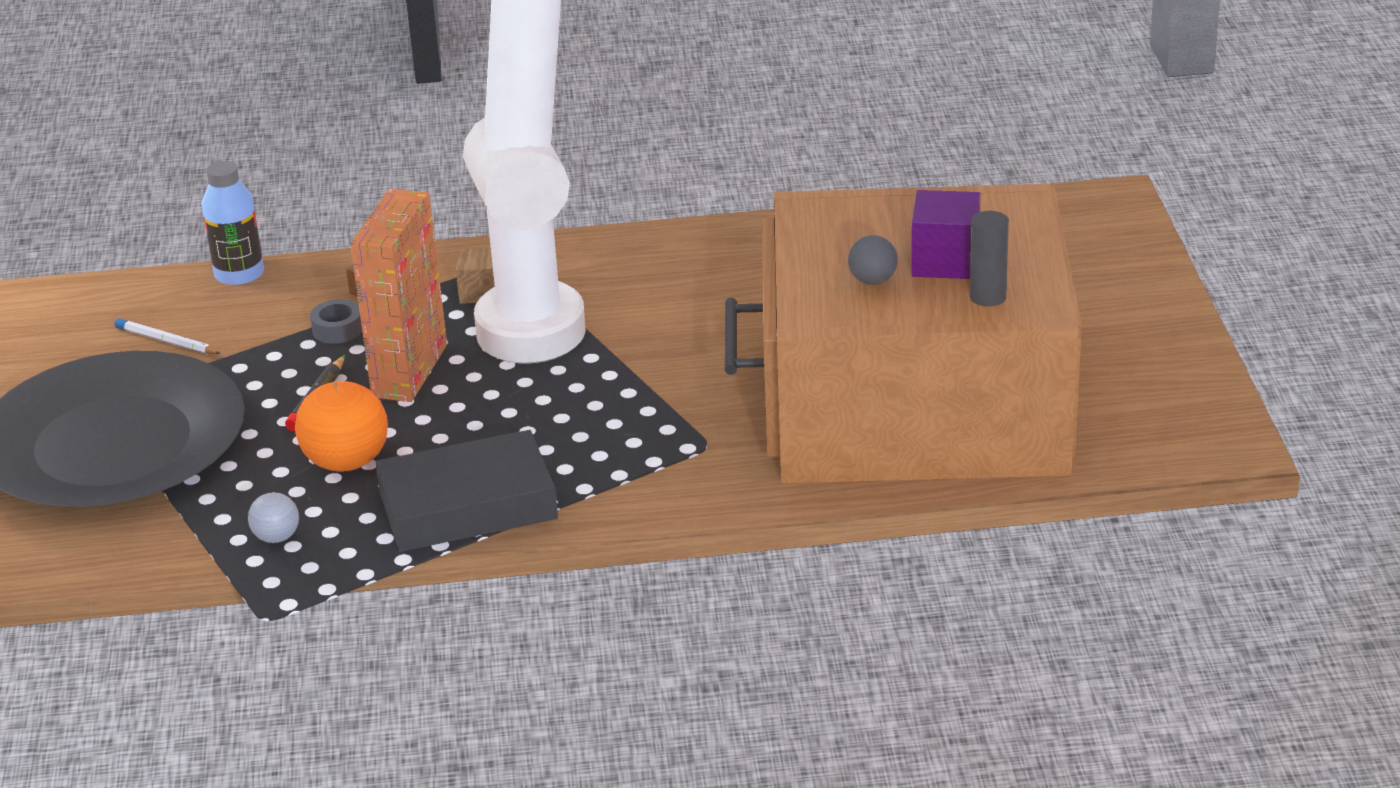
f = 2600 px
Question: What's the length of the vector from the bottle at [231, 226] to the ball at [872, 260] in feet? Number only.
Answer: 2.3

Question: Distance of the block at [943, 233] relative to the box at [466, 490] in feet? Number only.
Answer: 1.5

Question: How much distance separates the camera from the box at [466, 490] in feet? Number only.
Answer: 7.3

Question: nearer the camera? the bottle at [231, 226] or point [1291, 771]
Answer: bottle at [231, 226]

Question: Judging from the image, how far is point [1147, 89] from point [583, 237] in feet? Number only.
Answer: 6.4

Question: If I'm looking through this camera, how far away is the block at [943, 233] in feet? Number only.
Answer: 7.3

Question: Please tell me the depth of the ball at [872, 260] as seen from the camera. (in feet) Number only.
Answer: 7.3

